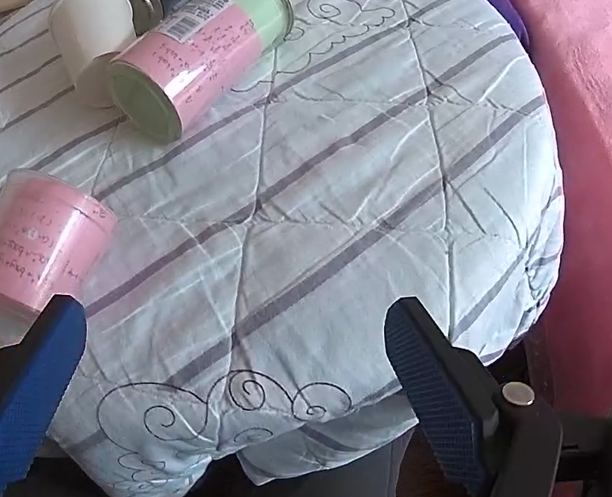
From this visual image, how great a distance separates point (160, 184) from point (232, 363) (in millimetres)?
122

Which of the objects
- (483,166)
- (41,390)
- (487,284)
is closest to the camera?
(41,390)

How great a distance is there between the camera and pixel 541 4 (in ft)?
2.030

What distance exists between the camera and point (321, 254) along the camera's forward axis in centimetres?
23.7

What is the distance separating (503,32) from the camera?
1.114ft

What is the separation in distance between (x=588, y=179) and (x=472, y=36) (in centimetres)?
29.8

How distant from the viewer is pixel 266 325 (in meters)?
0.220

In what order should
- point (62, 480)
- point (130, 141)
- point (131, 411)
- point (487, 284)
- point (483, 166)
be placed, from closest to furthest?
point (131, 411), point (487, 284), point (483, 166), point (130, 141), point (62, 480)

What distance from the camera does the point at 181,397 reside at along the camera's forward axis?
0.684 ft

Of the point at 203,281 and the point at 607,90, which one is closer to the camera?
the point at 203,281

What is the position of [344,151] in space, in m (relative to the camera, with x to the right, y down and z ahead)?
(0.024, -0.057, 0.271)

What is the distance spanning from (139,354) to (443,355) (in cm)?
16.5

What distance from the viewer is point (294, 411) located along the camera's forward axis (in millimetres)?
212

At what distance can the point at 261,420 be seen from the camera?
212mm

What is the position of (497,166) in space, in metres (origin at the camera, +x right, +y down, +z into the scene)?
(0.120, -0.046, 0.263)

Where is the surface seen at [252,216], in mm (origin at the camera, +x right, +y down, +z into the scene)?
(-30, -18, 253)

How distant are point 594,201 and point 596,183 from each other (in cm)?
2.3

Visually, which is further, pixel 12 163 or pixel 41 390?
pixel 12 163

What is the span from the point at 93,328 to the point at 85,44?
0.200 meters

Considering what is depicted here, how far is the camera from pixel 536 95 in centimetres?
30.0

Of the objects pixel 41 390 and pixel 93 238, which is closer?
pixel 41 390

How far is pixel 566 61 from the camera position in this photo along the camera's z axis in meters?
0.554

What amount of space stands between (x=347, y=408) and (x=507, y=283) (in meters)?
0.111
